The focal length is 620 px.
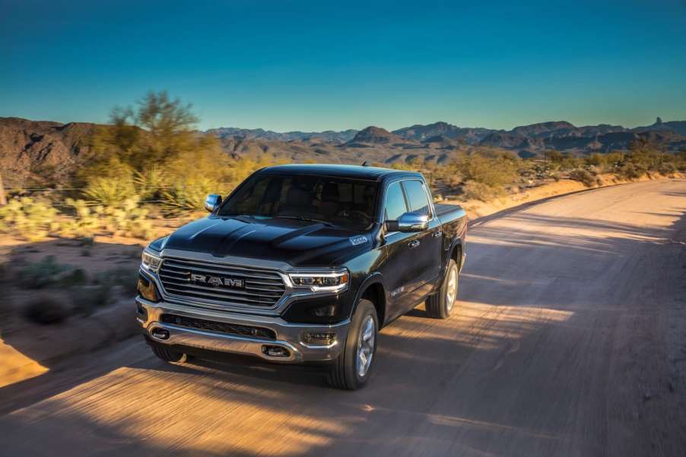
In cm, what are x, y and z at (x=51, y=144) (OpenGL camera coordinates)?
(-2397, 694, -5112)

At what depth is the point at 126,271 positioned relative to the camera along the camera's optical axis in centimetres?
870

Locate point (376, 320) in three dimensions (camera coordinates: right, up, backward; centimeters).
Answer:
(29, -80, -542)

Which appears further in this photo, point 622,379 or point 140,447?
point 622,379

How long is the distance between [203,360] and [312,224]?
1613mm

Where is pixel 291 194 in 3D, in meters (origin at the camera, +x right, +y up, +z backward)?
(-0.50, 0.33, -6.07)

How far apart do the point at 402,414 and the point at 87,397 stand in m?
2.43

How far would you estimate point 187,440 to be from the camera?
418cm

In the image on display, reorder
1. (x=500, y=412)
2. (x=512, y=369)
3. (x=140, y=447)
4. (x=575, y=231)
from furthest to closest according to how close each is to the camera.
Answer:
(x=575, y=231) > (x=512, y=369) > (x=500, y=412) > (x=140, y=447)

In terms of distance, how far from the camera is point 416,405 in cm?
497

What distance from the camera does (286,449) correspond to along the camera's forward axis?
413 cm

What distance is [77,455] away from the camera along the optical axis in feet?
12.7

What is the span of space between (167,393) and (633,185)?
38.3 m

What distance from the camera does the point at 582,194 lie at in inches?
1216

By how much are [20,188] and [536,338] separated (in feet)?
54.7

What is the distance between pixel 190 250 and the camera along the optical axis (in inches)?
189

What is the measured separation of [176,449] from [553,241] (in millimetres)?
11975

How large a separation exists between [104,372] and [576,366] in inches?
174

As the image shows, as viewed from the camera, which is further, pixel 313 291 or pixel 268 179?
pixel 268 179

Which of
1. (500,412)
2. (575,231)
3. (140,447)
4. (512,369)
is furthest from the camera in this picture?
(575,231)

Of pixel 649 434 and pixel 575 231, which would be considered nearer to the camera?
pixel 649 434

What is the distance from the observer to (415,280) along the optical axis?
643 cm

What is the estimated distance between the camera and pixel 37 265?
805cm
